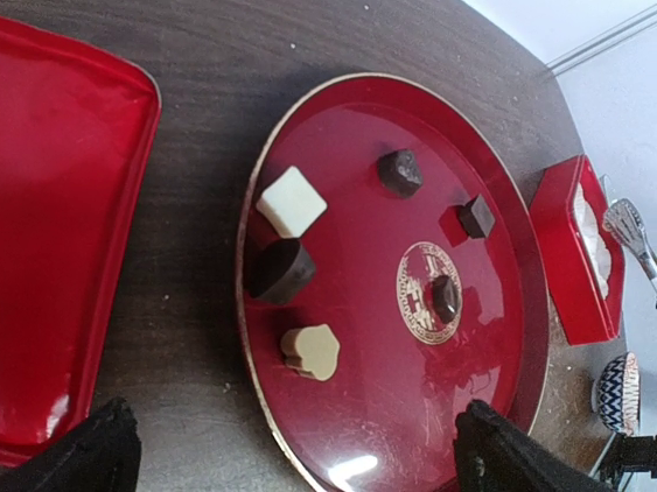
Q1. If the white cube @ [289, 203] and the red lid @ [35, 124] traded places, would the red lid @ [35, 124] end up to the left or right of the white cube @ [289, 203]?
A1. right

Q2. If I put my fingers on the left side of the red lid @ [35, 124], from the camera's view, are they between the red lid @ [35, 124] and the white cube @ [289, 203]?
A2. no

